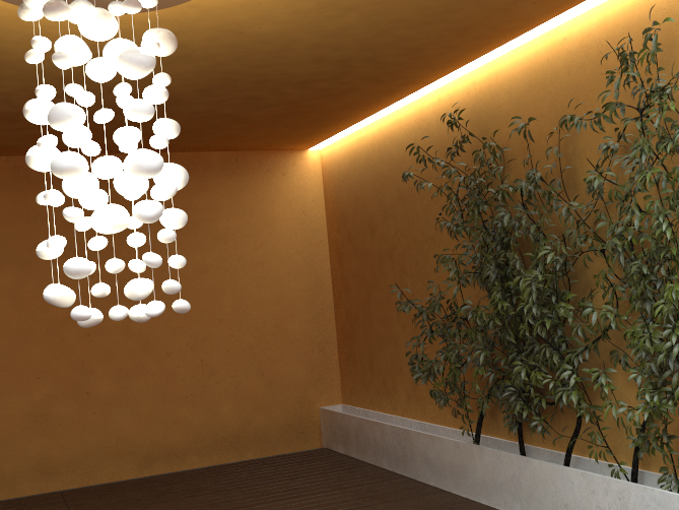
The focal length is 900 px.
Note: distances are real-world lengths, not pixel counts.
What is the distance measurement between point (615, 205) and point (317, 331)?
4.57 metres

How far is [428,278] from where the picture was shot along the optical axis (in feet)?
23.5

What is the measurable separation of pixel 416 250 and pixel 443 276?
472 mm

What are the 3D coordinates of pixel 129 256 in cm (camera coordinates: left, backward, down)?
(195, -845, 1)

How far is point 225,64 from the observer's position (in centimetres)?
563

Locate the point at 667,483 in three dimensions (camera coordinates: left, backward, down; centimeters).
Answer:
(-165, -448, 115)

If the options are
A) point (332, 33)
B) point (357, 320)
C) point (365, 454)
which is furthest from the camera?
point (357, 320)

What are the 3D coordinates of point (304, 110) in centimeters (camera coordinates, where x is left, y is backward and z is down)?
(27, -721, -116)

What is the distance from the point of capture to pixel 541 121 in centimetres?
559

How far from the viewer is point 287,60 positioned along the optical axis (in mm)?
5650

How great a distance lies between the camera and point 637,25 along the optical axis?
4.72 meters

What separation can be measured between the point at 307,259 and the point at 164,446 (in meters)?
2.26

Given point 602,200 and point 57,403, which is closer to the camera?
point 602,200

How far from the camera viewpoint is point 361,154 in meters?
8.24

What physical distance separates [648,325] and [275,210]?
5077 mm

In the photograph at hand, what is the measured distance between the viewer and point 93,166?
3.62m

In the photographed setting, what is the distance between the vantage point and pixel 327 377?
9.07m

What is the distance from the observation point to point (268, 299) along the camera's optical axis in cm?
891

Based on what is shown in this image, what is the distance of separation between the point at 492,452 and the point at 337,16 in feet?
9.79

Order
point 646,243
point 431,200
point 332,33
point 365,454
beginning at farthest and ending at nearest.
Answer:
point 365,454 → point 431,200 → point 332,33 → point 646,243

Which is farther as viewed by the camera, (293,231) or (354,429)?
(293,231)

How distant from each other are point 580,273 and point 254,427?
440 centimetres

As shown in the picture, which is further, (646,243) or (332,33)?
(332,33)
